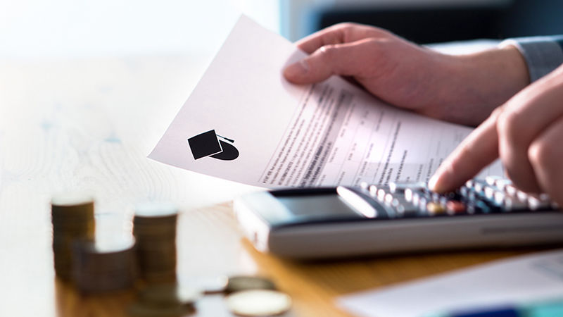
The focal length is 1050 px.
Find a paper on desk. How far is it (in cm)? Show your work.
Pixel: (295, 126)
Endpoints: (183, 106), (501, 168)
Apparent size = sqrt((501 - 183)**2 + (168 - 106)**2) = 324 px
True size ~ 23.6 cm
Depth = focal length * true size / apparent size = 1050 * 23.6 / 324 = 76.5 cm
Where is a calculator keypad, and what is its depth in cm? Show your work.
Pixel: (456, 199)
Endpoints: (359, 189), (556, 203)
Apparent size = sqrt((556 - 359)**2 + (203 - 189)**2) = 197 px
True size ~ 11.3 cm
Depth = focal length * true size / apparent size = 1050 * 11.3 / 197 = 60.2 cm
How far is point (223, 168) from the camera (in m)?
0.71
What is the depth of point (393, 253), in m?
0.56
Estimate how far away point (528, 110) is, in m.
0.58
